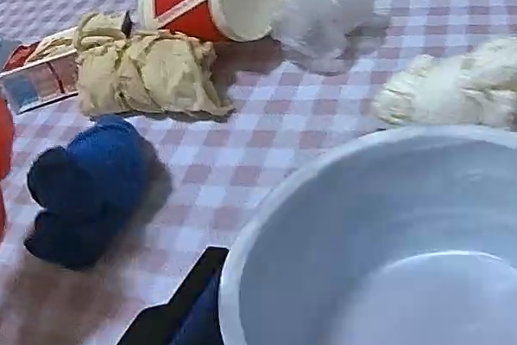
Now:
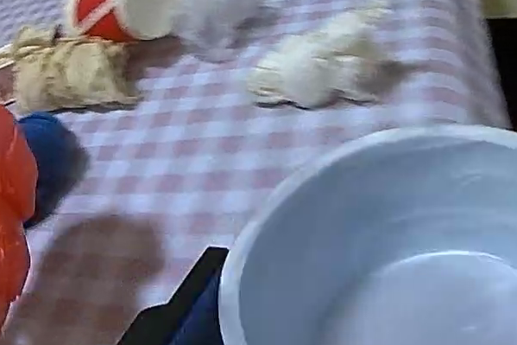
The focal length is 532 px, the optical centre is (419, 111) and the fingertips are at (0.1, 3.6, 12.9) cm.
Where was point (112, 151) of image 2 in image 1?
[204, 173]
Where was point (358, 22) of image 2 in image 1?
out of view
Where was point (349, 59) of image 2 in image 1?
[506, 93]
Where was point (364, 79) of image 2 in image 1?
out of view
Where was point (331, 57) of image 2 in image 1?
[487, 90]
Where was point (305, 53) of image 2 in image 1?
[454, 81]
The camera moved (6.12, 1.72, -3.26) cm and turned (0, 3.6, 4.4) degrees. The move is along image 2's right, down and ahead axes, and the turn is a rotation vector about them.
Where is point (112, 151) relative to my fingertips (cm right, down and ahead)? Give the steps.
In image 1: (204, 173)
Lens distortion: too large to triangulate
Depth ~ 28.5 cm
Right of the camera ~ -18.7 cm
Down from the camera ~ 2.5 cm
From the fingertips = (right, down, depth) - fingertips = (-18.7, 2.5, 28.5) - (0.1, 3.6, 12.9) = (-18.8, -1.1, 15.6) cm
Between the fingers? no
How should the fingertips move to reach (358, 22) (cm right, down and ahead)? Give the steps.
In image 1: out of view, so can't triangulate
Depth ~ 27.6 cm
Right of the camera = (x - centre x) * depth / focal length = (358 - 419) * 27.6 / 532 = -3.2 cm
Down from the camera = (y - centre y) * depth / focal length = (22 - 111) * 27.6 / 532 = -4.6 cm
From the fingertips = (right, down, depth) - fingertips = (-3.2, -4.6, 27.6) - (0.1, 3.6, 12.9) = (-3.3, -8.2, 14.7) cm
Between the fingers? no
